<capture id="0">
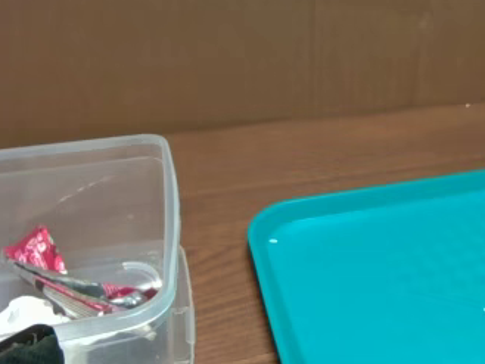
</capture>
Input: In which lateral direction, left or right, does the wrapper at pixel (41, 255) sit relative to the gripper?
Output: left
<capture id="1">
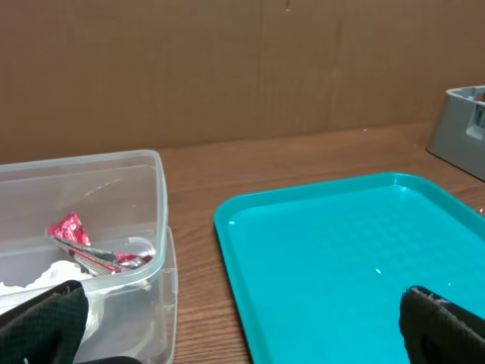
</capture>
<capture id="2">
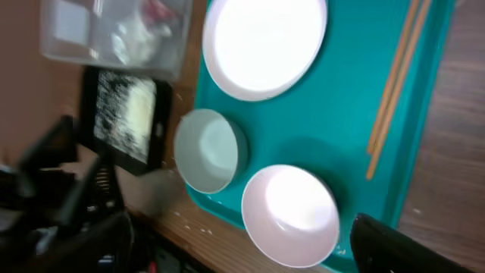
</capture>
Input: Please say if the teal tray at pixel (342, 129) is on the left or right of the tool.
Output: right
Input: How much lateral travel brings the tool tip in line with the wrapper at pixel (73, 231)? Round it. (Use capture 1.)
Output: left by 17 centimeters
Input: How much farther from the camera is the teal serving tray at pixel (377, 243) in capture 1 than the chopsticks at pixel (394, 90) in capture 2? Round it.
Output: 11 centimeters
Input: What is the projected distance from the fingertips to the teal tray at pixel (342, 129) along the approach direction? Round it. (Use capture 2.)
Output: 20 centimeters
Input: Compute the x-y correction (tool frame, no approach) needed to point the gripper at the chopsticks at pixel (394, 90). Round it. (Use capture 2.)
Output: right by 16 centimeters / up by 1 centimeter
